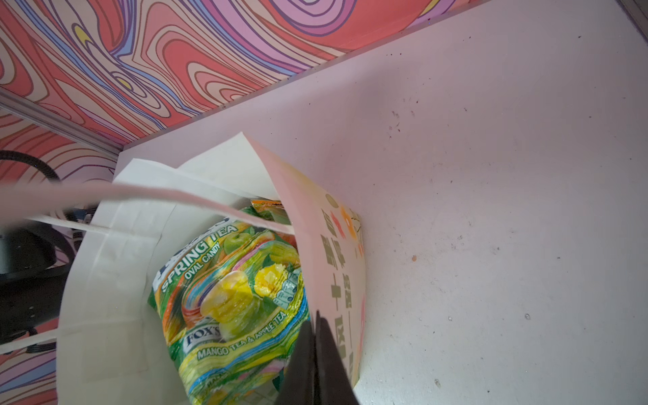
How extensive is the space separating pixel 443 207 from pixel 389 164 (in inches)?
3.97

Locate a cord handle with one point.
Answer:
(158,192)

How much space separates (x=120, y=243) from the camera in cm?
19.8

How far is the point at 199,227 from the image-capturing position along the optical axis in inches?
9.13

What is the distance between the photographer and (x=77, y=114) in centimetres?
63.0

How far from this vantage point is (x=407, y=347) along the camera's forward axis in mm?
288

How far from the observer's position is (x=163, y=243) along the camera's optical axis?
220mm

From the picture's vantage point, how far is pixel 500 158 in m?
0.310

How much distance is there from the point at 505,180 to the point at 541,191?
38 millimetres

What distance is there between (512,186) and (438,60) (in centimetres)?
23.0

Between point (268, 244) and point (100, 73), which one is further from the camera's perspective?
point (100, 73)

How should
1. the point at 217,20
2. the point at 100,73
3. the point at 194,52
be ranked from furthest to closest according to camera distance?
the point at 100,73 > the point at 194,52 > the point at 217,20

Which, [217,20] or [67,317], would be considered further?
[217,20]

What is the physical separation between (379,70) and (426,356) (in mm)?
438

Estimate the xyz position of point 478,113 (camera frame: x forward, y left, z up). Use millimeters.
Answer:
(338, -251, 123)

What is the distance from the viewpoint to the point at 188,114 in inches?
25.20

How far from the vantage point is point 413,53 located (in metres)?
0.410

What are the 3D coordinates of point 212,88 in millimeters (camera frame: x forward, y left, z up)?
(568, 246, 265)
